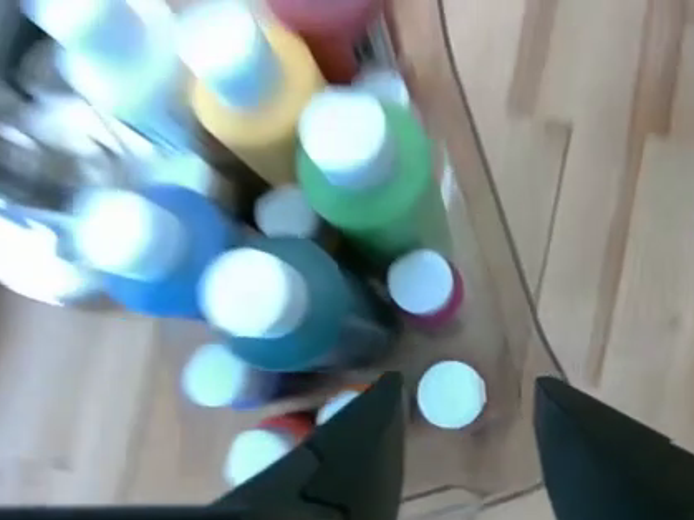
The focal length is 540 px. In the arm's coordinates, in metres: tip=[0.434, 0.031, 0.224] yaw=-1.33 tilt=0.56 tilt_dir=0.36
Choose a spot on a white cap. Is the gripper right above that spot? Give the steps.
White cap: at (453, 390)
Where the gripper would land: (469, 407)
Gap right in the image ~ -0.006 m
Gap up in the image ~ 0.008 m
Image right, in the arm's axes = (cos(yaw), sin(yaw)) = (cos(-1.33), sin(-1.33)) = (0.238, -0.971)
Image up, in the arm's axes = (-sin(yaw), cos(yaw)) = (0.971, 0.238)
Move = gap right * image right + gap up * image up = -0.006 * (0.238, -0.971) + 0.008 * (0.971, 0.238) = (0.006, 0.008) m
Target = tip + move = (0.434, 0.031) + (0.006, 0.008) = (0.440, 0.039) m
Distance to move = sqrt(0.006**2 + 0.008**2) = 0.010 m
Lined up (within 0.02 m)? 0.010 < 0.02, so yes
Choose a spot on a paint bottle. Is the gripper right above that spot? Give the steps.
Paint bottle: at (368, 182)
Where the gripper would land: (469, 407)
Gap right in the image ~ -0.033 m
Gap up in the image ~ 0.075 m
Image right, in the arm's axes = (cos(yaw), sin(yaw)) = (cos(-1.33), sin(-1.33)) = (0.238, -0.971)
Image up, in the arm's axes = (-sin(yaw), cos(yaw)) = (0.971, 0.238)
Move = gap right * image right + gap up * image up = -0.033 * (0.238, -0.971) + 0.075 * (0.971, 0.238) = (0.065, 0.050) m
Target = tip + move = (0.434, 0.031) + (0.065, 0.050) = (0.499, 0.081) m
Distance to move = sqrt(0.065**2 + 0.050**2) = 0.082 m
Lined up (within 0.02 m)? 0.082 >= 0.02, so no
